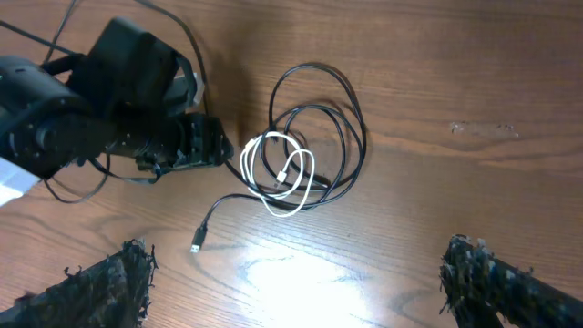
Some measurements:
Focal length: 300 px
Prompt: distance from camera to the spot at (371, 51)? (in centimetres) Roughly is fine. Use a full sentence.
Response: The camera is separated from the spot at (371, 51) by 43 centimetres.

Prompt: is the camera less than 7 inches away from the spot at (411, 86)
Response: No

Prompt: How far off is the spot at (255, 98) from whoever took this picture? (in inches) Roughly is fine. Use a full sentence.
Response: The camera is separated from the spot at (255, 98) by 19 inches.

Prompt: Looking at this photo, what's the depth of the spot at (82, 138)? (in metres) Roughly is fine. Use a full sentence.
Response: In camera coordinates, the spot at (82, 138) has a depth of 0.23 metres.

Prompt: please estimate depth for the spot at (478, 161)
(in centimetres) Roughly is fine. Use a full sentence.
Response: In this image, the depth of the spot at (478, 161) is roughly 39 centimetres.

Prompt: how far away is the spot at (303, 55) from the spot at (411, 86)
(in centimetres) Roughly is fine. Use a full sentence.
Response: The distance from the spot at (411, 86) to the spot at (303, 55) is 16 centimetres.

